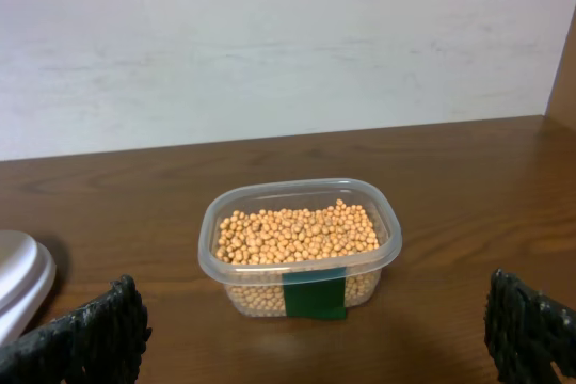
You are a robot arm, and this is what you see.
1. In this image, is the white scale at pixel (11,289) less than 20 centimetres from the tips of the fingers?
No
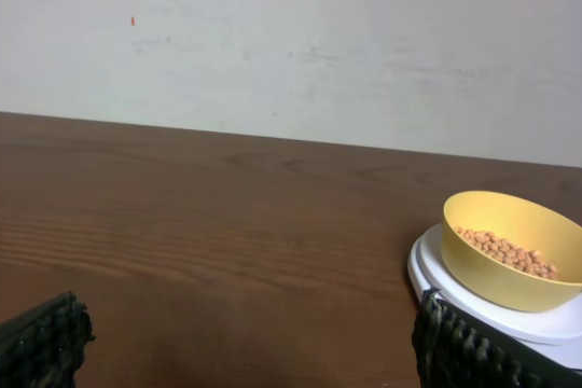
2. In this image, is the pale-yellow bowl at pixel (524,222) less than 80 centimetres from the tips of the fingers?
Yes
